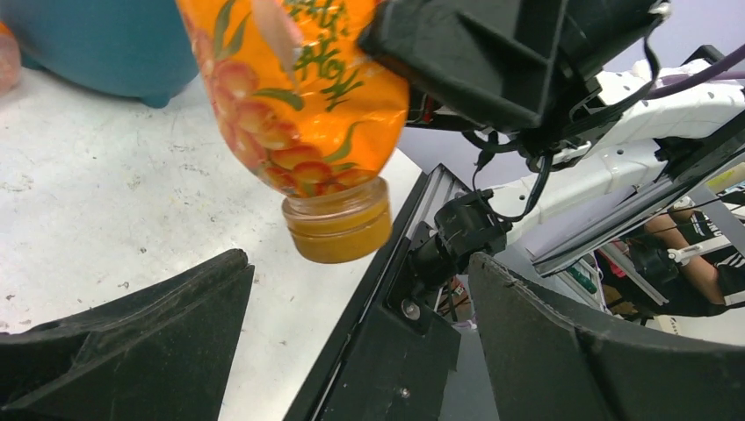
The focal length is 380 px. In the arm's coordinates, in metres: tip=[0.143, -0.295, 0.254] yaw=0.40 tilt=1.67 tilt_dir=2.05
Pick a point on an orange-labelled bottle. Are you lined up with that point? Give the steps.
Orange-labelled bottle: pixel (311, 103)
Where the gripper would land, going straight down: (357, 258)
Gap right in the image: about -0.047 m
Gap up in the image: about -0.004 m
Image right, in the arm's axes = (cos(yaw), sin(yaw)) = (cos(0.40), sin(0.40)) = (0.921, 0.389)
Image up, in the arm's axes = (-sin(yaw), cos(yaw)) = (-0.389, 0.921)
Move = gap right * image right + gap up * image up = -0.047 * (0.921, 0.389) + (-0.004) * (-0.389, 0.921) = (-0.042, -0.022) m
Goal = tip + move = (0.143, -0.295) + (-0.042, -0.022) = (0.101, -0.317) m
Distance to move = sqrt((-0.042)^2 + (-0.022)^2) = 0.047 m
Lined up (within 0.02 m)? 0.047 >= 0.02, so no
